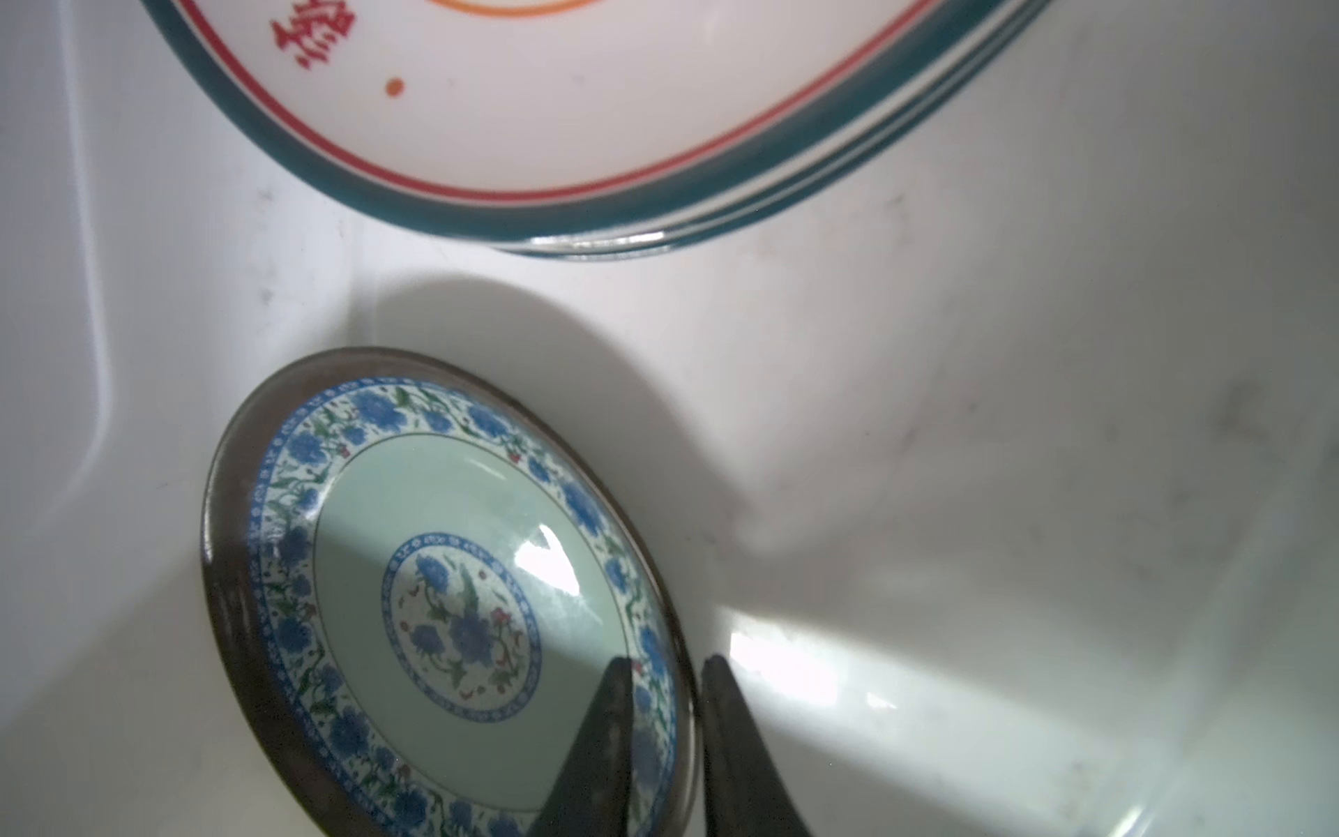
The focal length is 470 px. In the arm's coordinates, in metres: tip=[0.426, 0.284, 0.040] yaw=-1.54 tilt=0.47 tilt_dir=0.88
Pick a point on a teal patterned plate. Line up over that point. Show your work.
Teal patterned plate: at (434, 579)
Going straight down, the gripper lands at: (678, 649)
Offset right in the image: about -0.072 m
Offset up in the image: about 0.002 m
Image right, in the arm's axes = (cos(yaw), sin(yaw)) = (cos(-1.54), sin(-1.54)) = (0.031, -1.000)
Image up, in the arm's axes = (-sin(yaw), cos(yaw)) = (1.000, 0.031)
Move = offset right * image right + offset up * image up = -0.072 * (0.031, -1.000) + 0.002 * (1.000, 0.031) = (0.000, 0.072) m
Target = tip + move = (0.426, 0.284) + (0.000, 0.072) = (0.426, 0.356) m
Distance to move = sqrt(0.000^2 + 0.072^2) = 0.072 m
Lined up already (within 0.02 m)? 0.072 >= 0.02, so no
